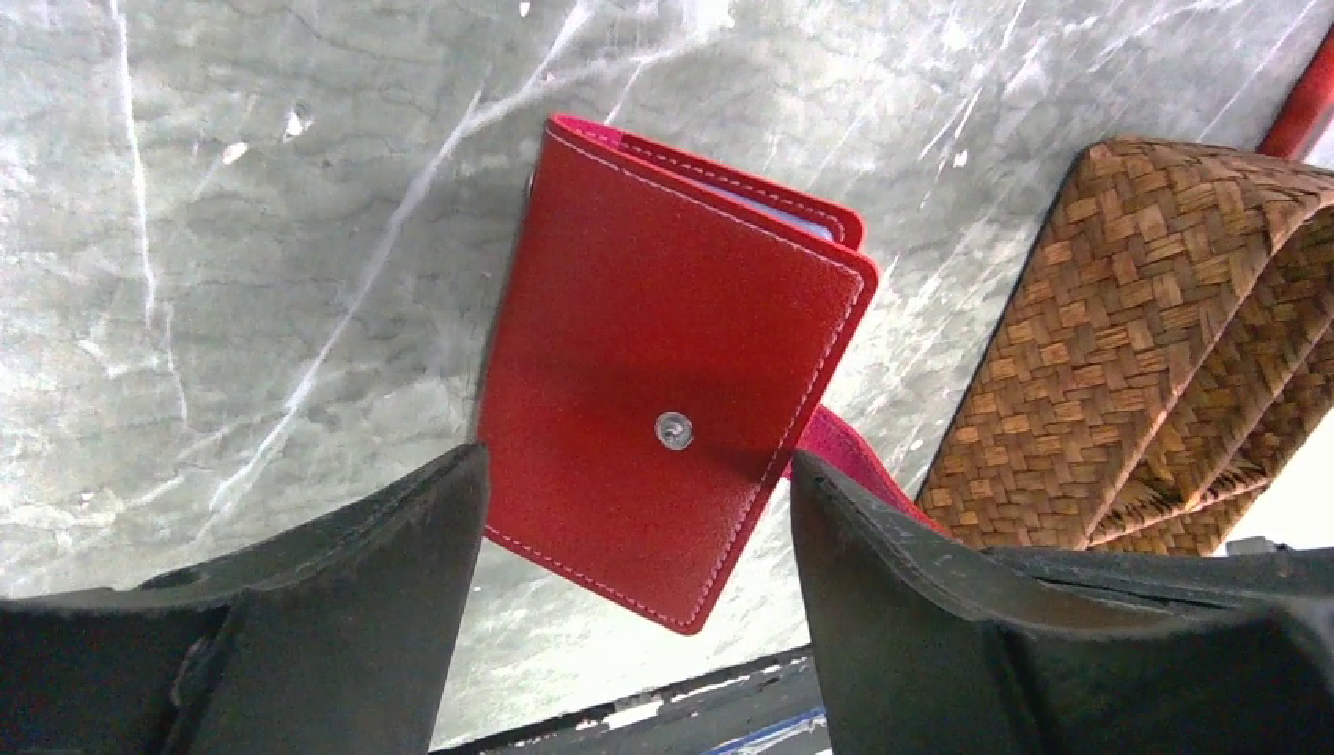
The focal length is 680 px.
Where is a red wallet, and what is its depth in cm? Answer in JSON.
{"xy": [692, 276], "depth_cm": 13.8}
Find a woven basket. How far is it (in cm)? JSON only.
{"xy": [1150, 397], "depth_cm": 25.3}
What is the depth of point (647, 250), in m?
0.140
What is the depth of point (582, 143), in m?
0.138
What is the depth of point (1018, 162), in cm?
25.5
